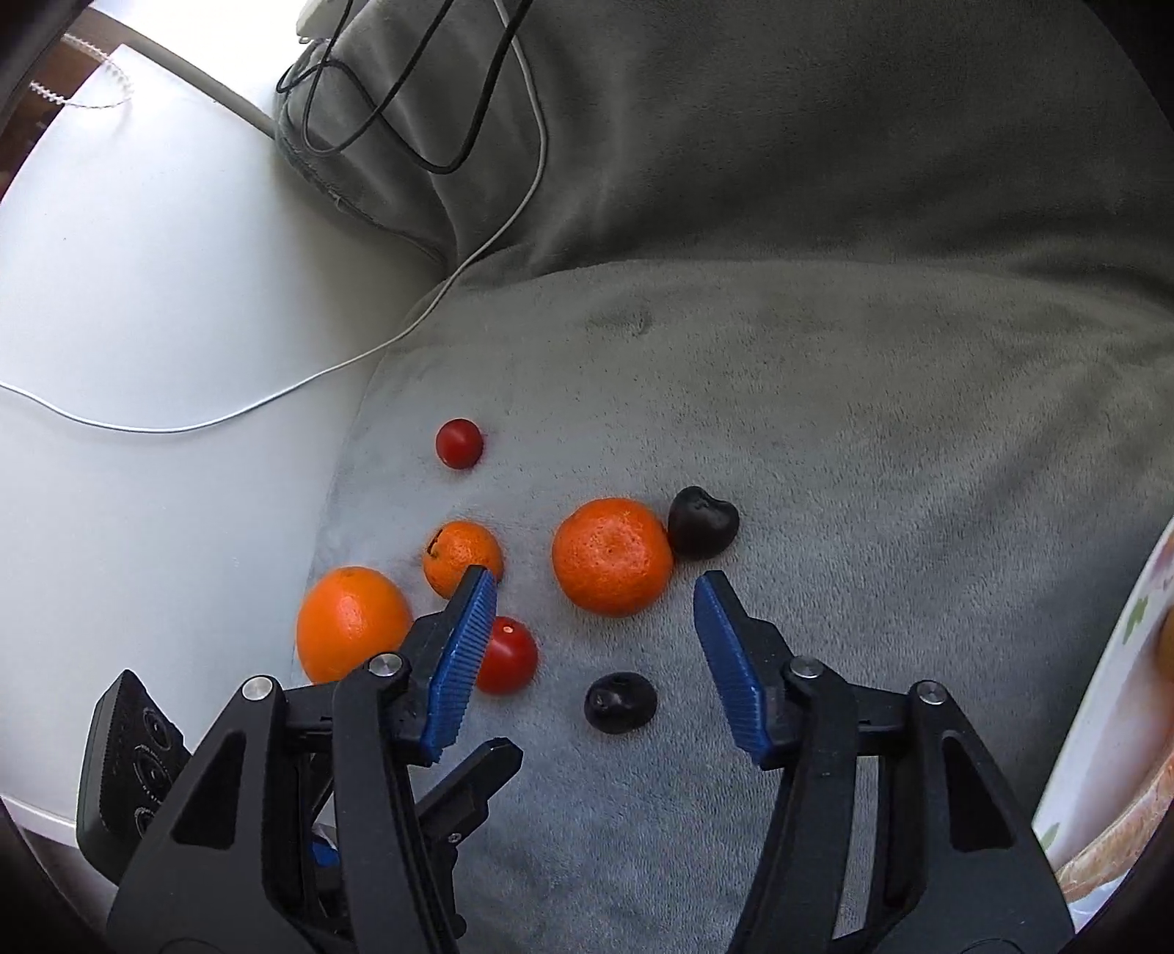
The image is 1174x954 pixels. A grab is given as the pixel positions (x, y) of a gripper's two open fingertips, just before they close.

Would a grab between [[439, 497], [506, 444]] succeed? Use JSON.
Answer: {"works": false, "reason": "slips"}

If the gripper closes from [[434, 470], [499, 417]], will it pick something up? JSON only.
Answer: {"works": true}

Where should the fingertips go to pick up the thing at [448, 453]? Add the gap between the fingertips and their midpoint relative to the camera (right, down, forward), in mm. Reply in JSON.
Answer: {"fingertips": [[447, 488], [484, 407]], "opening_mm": 47, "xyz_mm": [-65, -8, 230]}

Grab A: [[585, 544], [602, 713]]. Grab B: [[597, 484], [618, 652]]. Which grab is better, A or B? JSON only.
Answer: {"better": "B", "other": "finger_hits_object"}

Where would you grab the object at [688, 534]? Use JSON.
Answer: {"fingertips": [[567, 615], [755, 482]]}

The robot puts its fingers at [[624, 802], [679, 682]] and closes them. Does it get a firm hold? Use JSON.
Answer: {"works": false, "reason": "slips"}

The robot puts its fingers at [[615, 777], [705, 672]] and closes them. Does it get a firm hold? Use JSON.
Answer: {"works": false, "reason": "slips"}

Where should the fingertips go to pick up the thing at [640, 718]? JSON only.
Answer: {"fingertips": [[608, 644], [643, 757]]}

